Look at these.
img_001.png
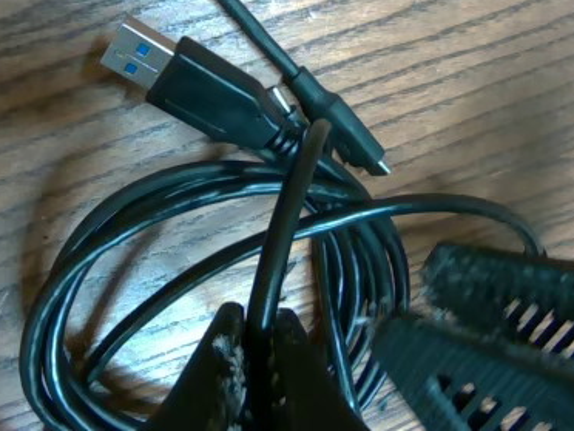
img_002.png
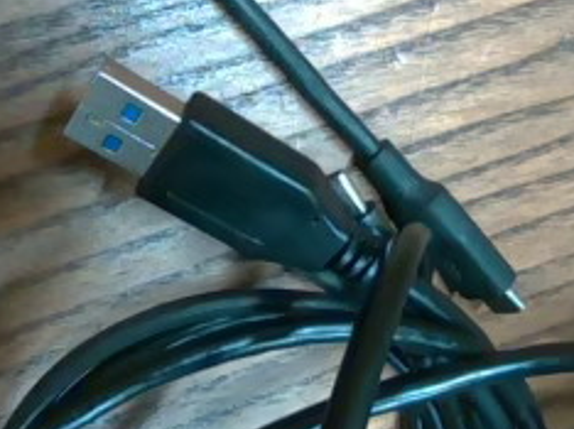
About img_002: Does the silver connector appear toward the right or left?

Left

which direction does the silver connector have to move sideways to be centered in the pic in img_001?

Right

